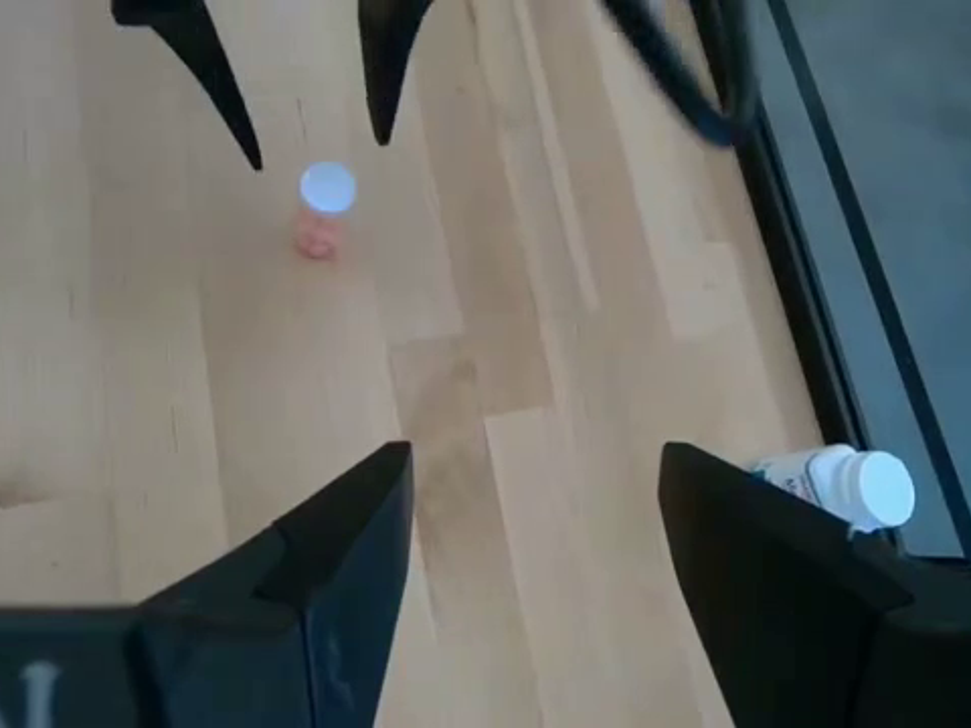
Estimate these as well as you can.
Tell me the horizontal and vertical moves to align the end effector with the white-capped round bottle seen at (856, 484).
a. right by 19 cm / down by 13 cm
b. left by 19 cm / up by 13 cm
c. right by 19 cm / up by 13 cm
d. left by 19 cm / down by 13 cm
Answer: a
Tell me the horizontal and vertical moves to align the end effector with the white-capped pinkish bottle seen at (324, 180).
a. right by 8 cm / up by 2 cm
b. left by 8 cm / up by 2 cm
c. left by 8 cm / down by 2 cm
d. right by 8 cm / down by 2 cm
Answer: b
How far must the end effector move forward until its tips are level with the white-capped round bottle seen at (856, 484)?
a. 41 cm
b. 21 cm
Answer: b
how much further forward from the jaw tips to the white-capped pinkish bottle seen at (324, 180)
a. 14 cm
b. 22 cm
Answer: b
